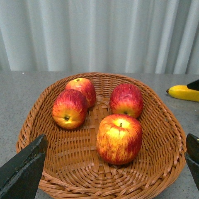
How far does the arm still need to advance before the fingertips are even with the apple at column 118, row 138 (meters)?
0.089 meters in the pointing direction.
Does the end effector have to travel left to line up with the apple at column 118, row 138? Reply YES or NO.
NO.
